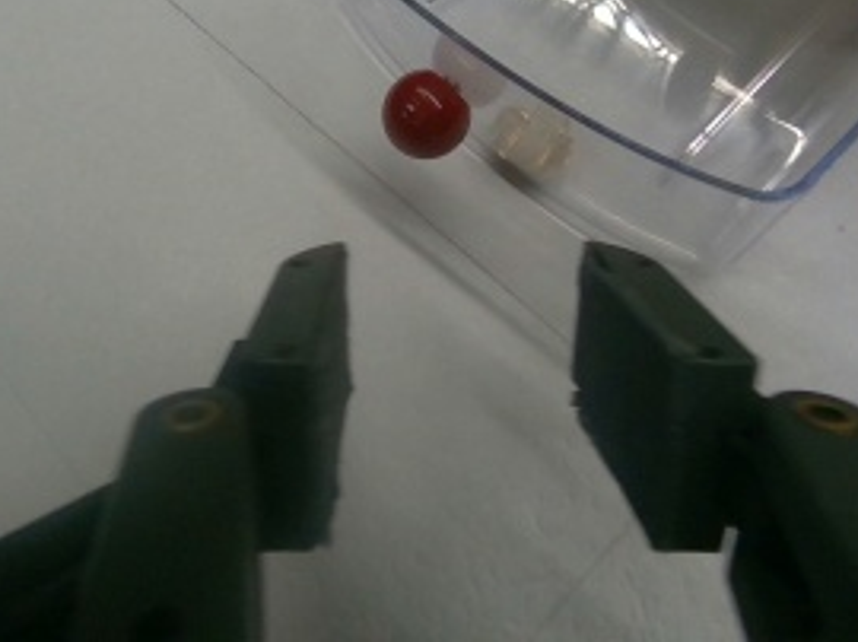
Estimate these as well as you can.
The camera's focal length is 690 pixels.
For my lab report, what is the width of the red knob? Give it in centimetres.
1.7 cm.

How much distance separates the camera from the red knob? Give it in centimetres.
13.1 cm.

